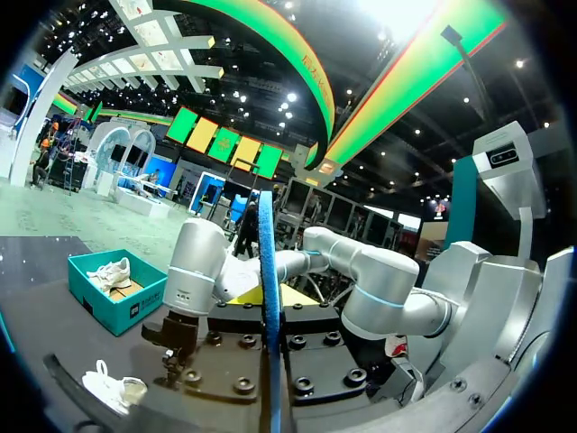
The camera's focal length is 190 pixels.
<question>Between the spot at (291, 76) and the spot at (293, 219), which is further from where the shot was taken?</question>
<answer>The spot at (291, 76)</answer>
<question>Need depth of the spot at (405, 141) from the camera.</question>
<answer>Around 474 cm</answer>
<question>Need depth of the spot at (187, 245) from the camera.</question>
<answer>Around 33 cm</answer>
<question>Tell me the distance between the camera and the spot at (227, 89).</question>
<answer>Around 529 cm</answer>
<question>i need the depth for the spot at (299, 209)</question>
<answer>Around 238 cm</answer>
<question>The spot at (327, 54) is how far from the camera?</question>
<answer>Around 319 cm</answer>
<question>Calculate the distance from the spot at (293, 219) to the spot at (291, 76).</question>
<answer>Around 365 cm</answer>
